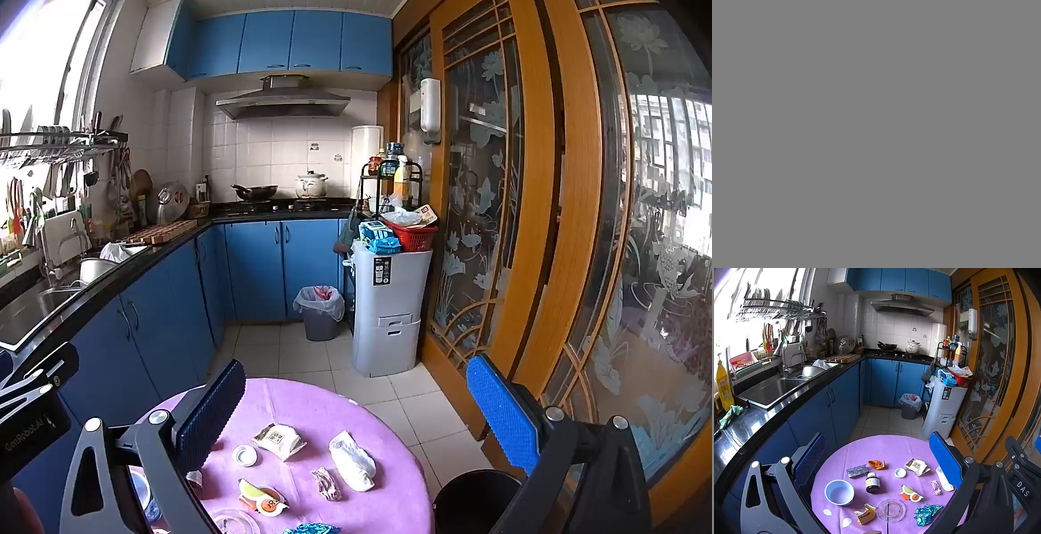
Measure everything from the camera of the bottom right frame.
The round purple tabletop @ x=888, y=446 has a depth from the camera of 0.5 metres.
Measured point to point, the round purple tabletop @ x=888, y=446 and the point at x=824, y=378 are 0.5 metres apart.
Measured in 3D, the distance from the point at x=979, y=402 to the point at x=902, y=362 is 1.1 metres.
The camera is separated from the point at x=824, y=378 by 0.7 metres.
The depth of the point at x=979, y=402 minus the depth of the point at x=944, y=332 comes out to -0.7 metres.
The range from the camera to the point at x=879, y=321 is 1.8 metres.
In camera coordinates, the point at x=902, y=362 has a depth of 1.6 metres.
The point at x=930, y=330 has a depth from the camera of 1.8 metres.
